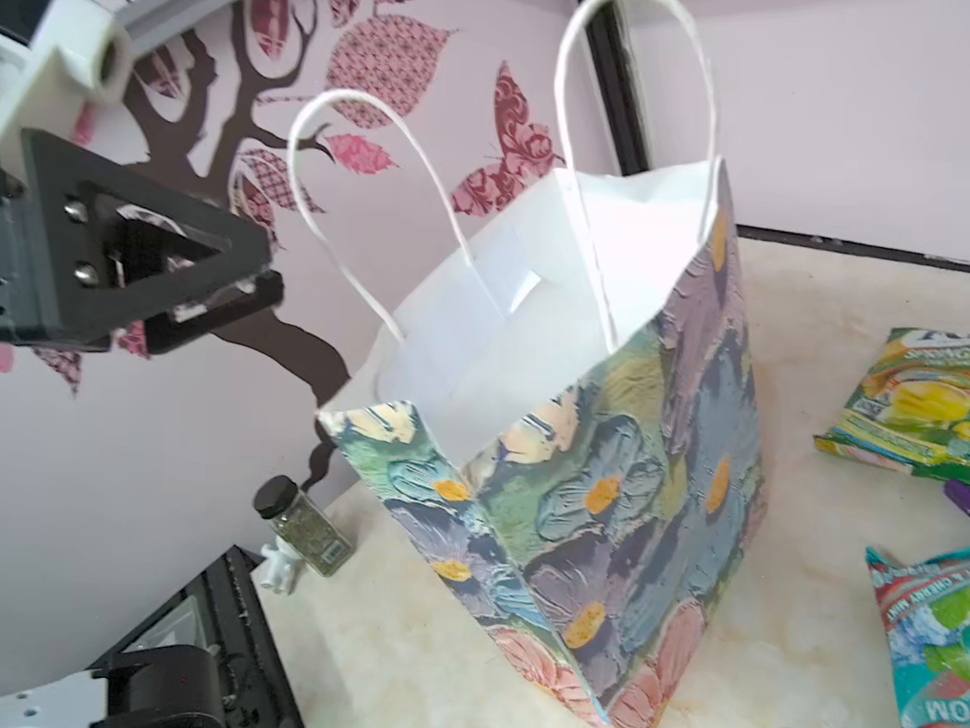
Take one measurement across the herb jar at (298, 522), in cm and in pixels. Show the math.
Real size ≈ 11.1 cm
Edges: (264, 484), (339, 567)
Apparent size = √((339 - 264)² + (567 - 484)²) = 112 px
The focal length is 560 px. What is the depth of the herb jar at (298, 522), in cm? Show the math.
Depth = focal length · real size / apparent size = 560 · 11.1 / 112 = 55.5 cm
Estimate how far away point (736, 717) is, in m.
0.358
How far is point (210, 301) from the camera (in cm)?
32.6
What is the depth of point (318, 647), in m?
0.537
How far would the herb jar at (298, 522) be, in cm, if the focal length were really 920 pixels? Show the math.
Depth = focal length · real size / apparent size = 920 · 11.1 / 112 = 91.2 cm
